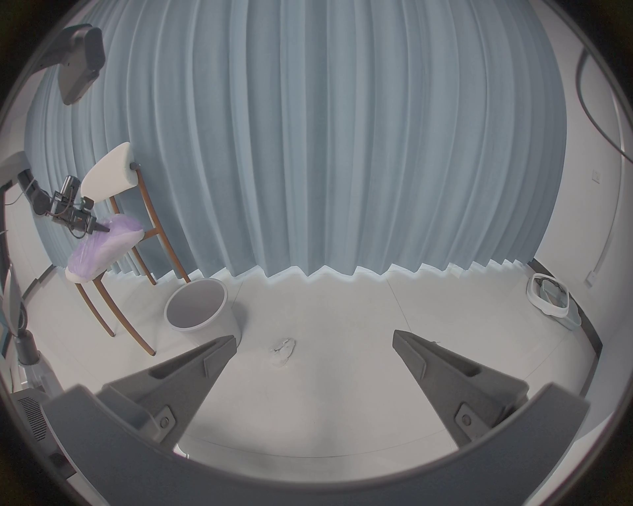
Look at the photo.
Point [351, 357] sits 52.3 cm from the camera.
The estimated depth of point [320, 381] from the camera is 46.1 cm.
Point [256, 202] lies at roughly 63.6 cm from the camera.
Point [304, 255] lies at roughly 82.4 cm from the camera.
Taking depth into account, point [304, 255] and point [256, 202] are 33.3 cm apart.
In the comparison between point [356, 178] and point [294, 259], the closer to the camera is point [356, 178].
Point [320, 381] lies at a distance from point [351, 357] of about 13.2 cm.
